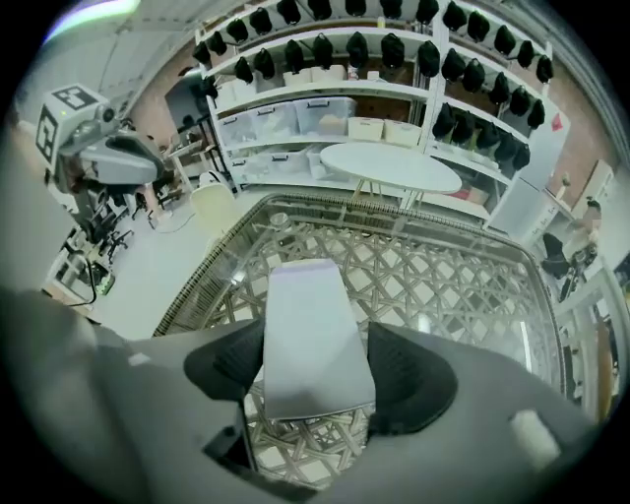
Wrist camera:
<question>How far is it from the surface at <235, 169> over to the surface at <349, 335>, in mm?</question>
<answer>1862 mm</answer>
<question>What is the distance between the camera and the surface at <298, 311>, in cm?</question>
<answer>9 cm</answer>
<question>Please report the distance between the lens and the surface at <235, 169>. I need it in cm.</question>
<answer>139 cm</answer>
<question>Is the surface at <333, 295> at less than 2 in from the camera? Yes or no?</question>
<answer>no</answer>
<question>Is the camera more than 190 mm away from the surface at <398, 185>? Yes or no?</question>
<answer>yes</answer>
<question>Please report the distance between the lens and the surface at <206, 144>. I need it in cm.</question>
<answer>165 cm</answer>
